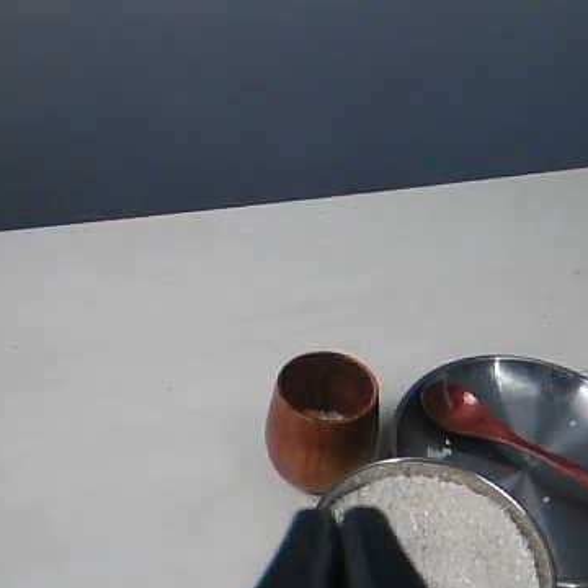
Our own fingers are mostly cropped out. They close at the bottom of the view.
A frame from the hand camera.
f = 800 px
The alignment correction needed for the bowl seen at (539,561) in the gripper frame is 5 in to the right and 8 in down.
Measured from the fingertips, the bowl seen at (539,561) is 14 in away.
